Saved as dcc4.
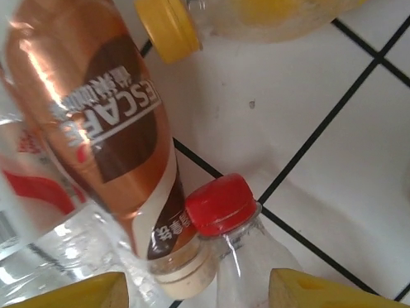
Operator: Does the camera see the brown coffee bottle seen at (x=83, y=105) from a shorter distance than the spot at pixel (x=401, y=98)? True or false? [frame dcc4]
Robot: True.
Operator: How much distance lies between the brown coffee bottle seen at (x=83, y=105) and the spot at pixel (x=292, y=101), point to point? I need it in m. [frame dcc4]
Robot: Somewhere around 0.11 metres.
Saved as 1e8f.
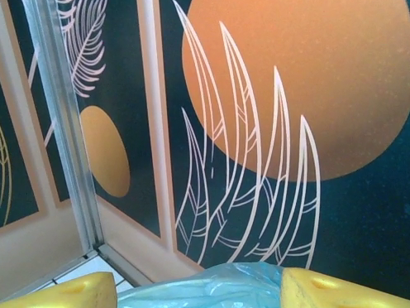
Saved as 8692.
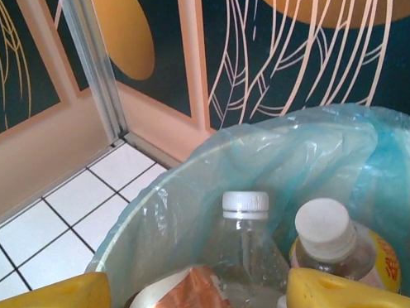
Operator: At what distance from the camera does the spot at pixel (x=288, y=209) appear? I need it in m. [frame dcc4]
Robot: Close to 0.18 metres.
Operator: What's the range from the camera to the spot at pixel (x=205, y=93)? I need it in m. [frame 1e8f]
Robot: Somewhere near 0.37 metres.
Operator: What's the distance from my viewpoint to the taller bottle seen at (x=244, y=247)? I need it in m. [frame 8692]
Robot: Approximately 0.22 metres.
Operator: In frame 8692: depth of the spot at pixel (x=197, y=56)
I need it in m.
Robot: Approximately 0.46 metres.
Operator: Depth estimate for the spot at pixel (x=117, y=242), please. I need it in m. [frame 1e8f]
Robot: It's roughly 0.69 metres from the lens.
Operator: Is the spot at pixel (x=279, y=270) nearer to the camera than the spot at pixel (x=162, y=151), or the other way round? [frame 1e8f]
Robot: Should be the spot at pixel (x=279, y=270).
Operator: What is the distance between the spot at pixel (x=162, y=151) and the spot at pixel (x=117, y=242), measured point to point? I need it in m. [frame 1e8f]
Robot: 0.33 metres
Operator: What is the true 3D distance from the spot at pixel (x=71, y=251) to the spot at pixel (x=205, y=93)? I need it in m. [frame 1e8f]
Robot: My estimate is 0.54 metres.
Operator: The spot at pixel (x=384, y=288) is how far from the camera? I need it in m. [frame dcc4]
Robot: Estimated at 0.19 metres.
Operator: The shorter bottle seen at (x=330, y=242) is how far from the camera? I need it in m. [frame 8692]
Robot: Depth: 0.17 metres.
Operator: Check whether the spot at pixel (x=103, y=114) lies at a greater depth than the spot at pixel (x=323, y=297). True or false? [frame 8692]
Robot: True.
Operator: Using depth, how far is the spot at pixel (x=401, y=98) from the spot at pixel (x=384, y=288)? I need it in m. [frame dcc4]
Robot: Roughly 0.11 metres in a straight line.
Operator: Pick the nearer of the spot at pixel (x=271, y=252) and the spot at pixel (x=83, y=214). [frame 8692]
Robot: The spot at pixel (x=271, y=252) is closer to the camera.
